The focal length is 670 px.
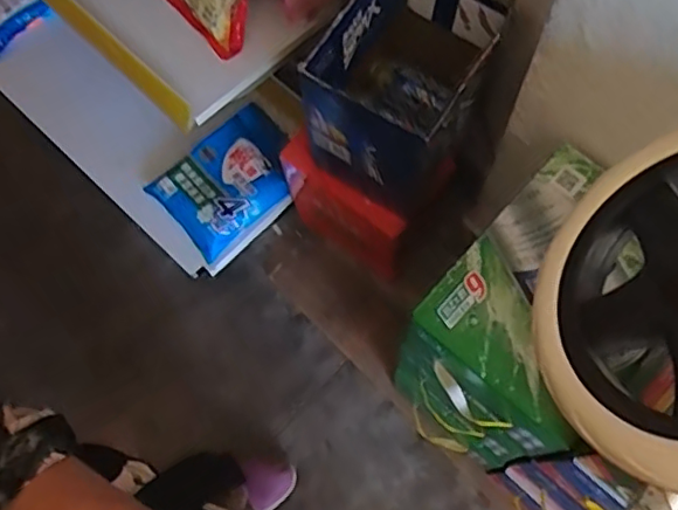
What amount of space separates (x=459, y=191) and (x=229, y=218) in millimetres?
414

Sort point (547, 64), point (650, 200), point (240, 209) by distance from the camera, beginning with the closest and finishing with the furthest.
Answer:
point (650, 200), point (547, 64), point (240, 209)

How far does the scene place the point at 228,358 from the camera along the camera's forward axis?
4.112ft

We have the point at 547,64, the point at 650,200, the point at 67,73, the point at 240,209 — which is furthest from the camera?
the point at 67,73

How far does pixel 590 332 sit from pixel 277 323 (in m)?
1.016

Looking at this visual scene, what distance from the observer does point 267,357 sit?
125.4 cm

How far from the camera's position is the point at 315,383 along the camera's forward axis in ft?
4.075

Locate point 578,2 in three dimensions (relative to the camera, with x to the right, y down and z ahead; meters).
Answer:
(0.216, -0.228, 0.608)

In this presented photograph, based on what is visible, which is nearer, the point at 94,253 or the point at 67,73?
the point at 94,253

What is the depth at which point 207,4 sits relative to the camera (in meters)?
0.854

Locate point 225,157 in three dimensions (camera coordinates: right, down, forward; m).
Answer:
(-0.213, -0.183, 1.257)

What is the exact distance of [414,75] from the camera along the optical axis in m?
0.995

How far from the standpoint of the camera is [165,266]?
1305mm

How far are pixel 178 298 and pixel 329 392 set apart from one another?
338mm

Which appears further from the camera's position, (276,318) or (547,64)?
(276,318)

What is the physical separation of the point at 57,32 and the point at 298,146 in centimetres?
80.0

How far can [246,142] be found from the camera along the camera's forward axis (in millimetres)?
1263

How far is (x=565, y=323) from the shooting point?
0.280 m

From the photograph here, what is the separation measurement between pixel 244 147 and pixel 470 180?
42.5 centimetres

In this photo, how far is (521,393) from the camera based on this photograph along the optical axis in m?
0.680

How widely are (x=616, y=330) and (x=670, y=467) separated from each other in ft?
0.188

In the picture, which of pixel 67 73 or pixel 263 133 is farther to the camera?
pixel 67 73

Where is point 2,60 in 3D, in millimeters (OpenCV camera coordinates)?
(-738, -428, 1476)
